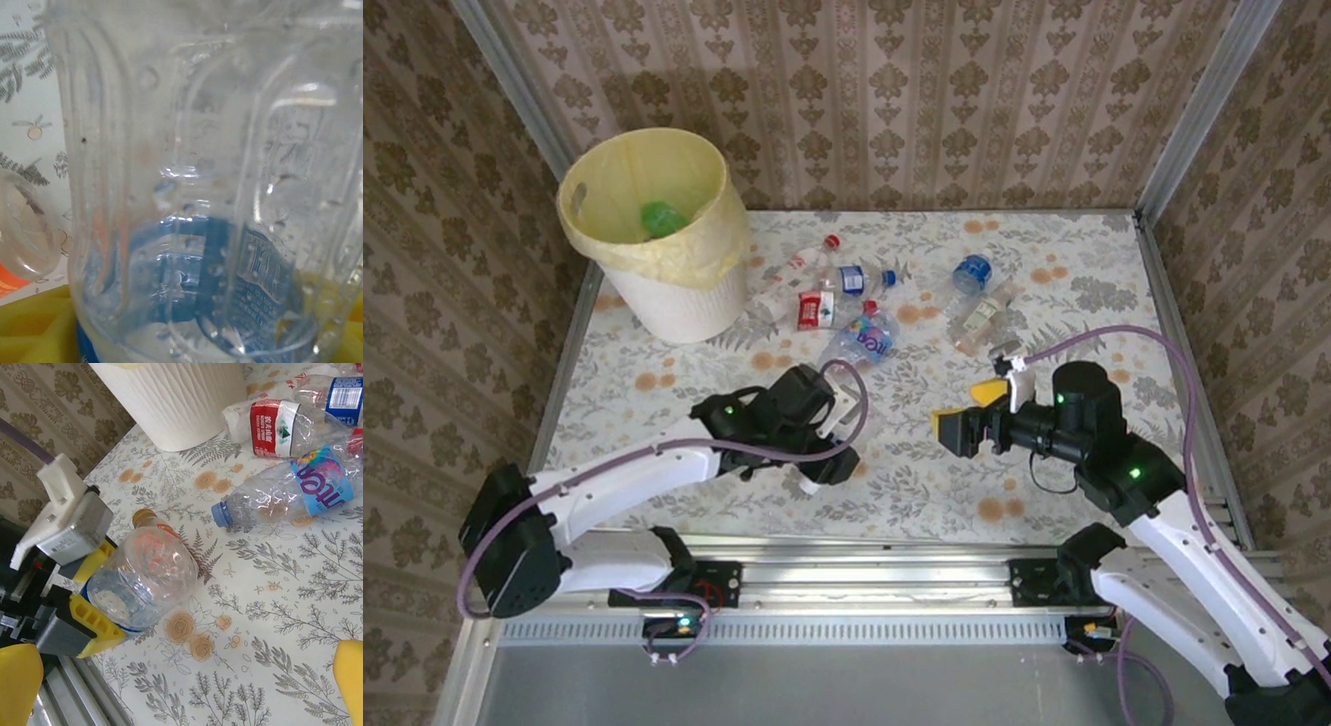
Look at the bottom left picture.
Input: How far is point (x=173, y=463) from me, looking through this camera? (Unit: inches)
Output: 22.5
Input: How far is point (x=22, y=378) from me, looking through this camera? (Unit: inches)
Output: 24.9
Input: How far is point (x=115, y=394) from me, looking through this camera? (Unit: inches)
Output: 20.2
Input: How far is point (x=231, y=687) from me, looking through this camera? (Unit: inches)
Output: 11.7
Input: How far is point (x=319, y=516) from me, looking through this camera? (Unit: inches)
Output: 14.0
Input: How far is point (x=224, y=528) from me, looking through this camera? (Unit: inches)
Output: 16.5
